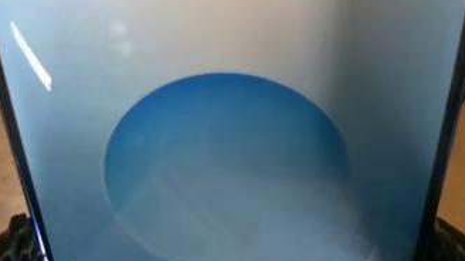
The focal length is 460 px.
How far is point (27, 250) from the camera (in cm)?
8.3
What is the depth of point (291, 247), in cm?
8.8
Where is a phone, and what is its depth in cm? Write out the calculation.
Location: (227, 23)
Edges: (4, 111), (460, 106)
Span in the image = √((460 − 4)² + (111 − 106)²) = 456 px
Real span ≈ 7.6 cm
Distance = focal length × real span / span in the image = 460 × 7.6 / 456 = 7.7 cm
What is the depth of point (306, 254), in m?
0.09
